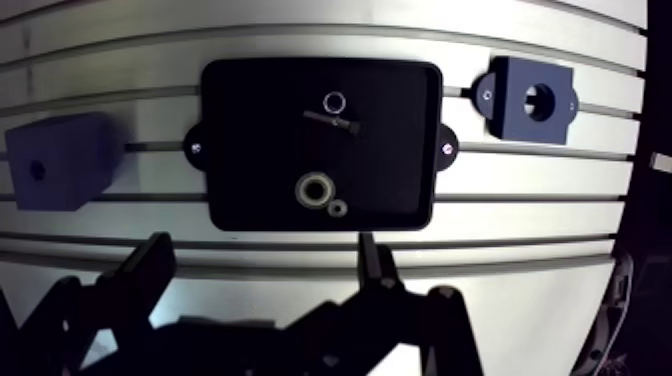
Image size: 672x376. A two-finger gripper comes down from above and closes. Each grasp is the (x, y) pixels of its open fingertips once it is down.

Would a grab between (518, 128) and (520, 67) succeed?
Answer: No

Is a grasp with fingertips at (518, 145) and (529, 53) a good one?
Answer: Yes

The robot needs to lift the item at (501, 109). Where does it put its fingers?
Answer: [[515, 145], [522, 51]]

